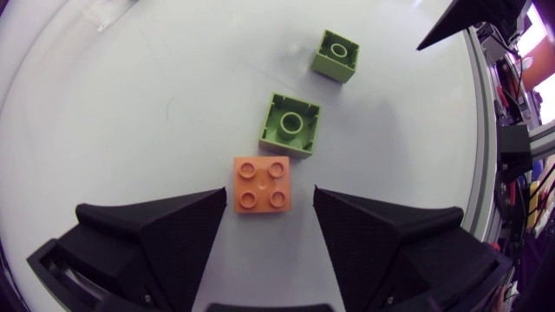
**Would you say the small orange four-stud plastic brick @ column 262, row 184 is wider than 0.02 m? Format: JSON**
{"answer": true}

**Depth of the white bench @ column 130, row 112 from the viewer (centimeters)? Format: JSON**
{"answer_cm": 12.9}

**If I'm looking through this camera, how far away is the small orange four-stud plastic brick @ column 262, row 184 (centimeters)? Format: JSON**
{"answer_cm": 10.4}

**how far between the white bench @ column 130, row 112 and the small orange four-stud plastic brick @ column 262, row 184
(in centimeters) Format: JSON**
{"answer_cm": 12.0}

